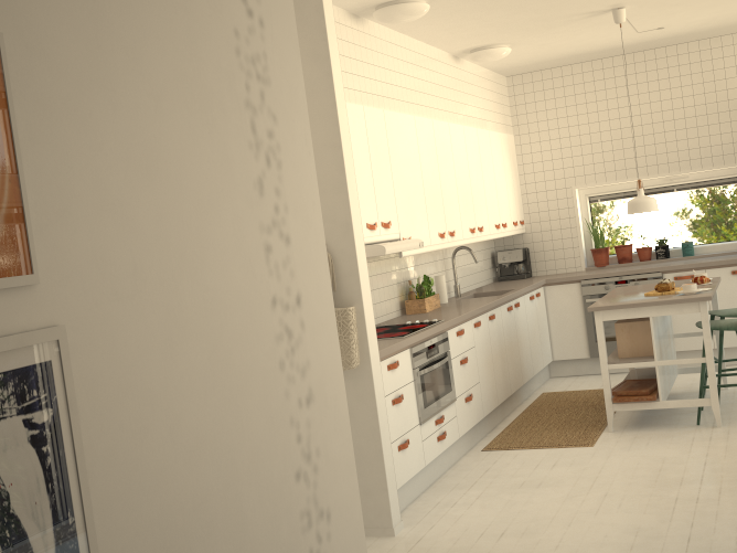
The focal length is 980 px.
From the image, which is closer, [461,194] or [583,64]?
[461,194]

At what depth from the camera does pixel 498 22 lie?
6.88 meters

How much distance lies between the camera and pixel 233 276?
5.06ft

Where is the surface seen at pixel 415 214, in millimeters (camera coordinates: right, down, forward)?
(318, -419, 6643)

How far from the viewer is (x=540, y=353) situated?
28.3ft

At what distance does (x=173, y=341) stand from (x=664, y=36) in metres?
7.93

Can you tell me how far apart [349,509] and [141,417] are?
67 centimetres

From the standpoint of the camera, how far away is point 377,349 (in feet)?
16.6

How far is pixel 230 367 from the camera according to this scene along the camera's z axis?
4.93ft

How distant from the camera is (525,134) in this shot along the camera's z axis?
9.54m

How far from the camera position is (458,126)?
7829 millimetres

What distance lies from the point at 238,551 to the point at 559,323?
779 centimetres

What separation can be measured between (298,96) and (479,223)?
6.35m

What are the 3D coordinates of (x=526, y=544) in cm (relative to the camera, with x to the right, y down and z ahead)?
(74, 126, 459)

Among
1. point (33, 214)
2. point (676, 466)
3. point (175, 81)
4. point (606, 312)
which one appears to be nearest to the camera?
point (33, 214)

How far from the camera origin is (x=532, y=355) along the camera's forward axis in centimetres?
835

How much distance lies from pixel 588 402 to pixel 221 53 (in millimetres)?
6593

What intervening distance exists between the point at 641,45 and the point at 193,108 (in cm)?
797

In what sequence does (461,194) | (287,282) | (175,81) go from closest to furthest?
(175,81) → (287,282) → (461,194)

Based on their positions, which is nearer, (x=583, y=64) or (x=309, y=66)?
(x=309, y=66)

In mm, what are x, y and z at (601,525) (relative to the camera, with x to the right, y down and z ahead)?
(1126, 1203, 4716)

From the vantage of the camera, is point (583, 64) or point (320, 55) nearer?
point (320, 55)

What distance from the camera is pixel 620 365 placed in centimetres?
657
